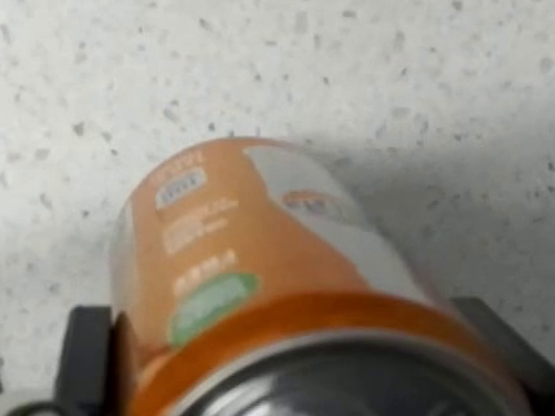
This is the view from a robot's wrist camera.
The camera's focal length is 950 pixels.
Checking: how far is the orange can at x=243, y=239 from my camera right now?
147mm
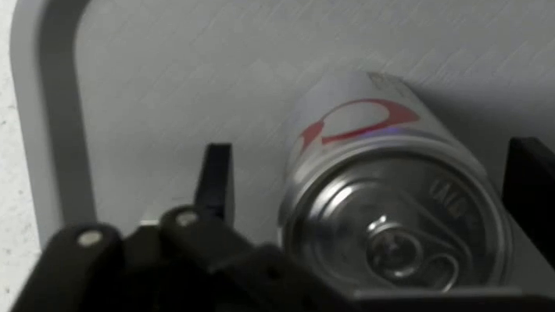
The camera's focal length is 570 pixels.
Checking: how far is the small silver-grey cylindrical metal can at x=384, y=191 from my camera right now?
147mm
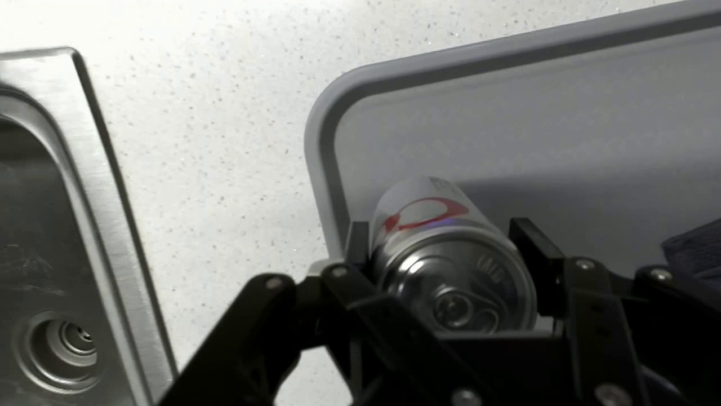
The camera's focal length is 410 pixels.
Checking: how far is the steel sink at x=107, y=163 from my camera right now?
314mm
